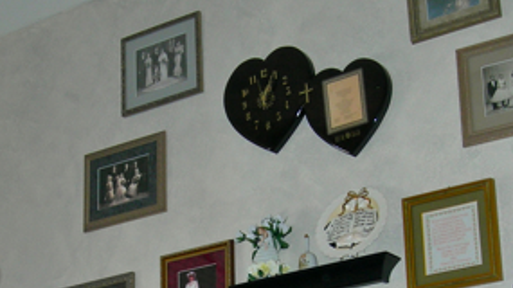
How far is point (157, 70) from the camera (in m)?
4.850
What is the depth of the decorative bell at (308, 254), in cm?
416.8
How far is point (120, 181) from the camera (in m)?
4.726
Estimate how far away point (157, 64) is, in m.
4.850
